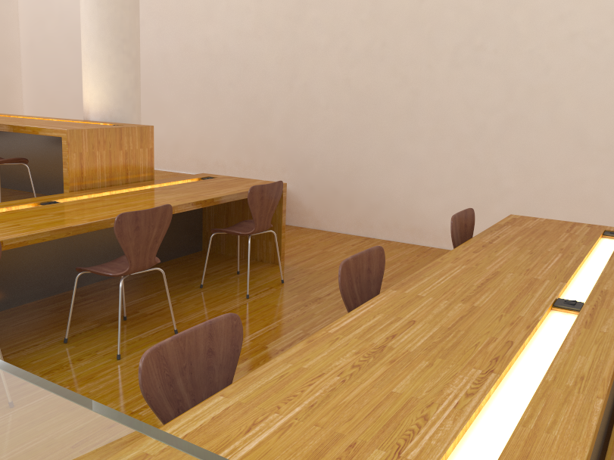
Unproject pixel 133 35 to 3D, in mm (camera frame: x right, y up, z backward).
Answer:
(-1286, 1440, -4970)

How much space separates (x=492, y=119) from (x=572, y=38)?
2.64 ft

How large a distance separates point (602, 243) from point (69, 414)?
291 centimetres

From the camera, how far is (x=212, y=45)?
21.2ft

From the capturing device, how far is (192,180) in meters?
4.87

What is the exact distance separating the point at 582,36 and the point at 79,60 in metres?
5.18

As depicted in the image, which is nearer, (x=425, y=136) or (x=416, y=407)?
(x=416, y=407)

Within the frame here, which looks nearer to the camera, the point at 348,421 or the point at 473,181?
the point at 348,421

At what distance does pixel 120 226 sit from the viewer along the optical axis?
3058 millimetres

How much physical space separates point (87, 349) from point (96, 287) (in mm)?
1045

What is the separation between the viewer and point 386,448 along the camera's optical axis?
1.31 m

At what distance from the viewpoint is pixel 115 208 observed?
363 centimetres

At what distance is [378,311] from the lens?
2.11 meters

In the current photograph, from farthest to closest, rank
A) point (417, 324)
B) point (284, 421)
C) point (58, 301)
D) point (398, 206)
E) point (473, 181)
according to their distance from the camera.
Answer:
point (398, 206)
point (473, 181)
point (58, 301)
point (417, 324)
point (284, 421)

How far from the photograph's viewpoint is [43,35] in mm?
7582

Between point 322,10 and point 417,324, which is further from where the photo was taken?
point 322,10

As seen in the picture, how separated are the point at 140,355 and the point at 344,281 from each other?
1.33m

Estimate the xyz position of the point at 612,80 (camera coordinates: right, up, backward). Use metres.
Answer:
(2.18, 1.07, -4.81)

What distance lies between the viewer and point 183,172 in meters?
6.90

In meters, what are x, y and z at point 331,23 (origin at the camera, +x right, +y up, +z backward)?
(0.21, 1.79, -5.81)

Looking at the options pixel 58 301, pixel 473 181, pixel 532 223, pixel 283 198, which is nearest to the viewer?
pixel 532 223

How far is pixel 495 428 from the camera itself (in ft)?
4.75

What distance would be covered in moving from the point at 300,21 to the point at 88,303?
3.29m
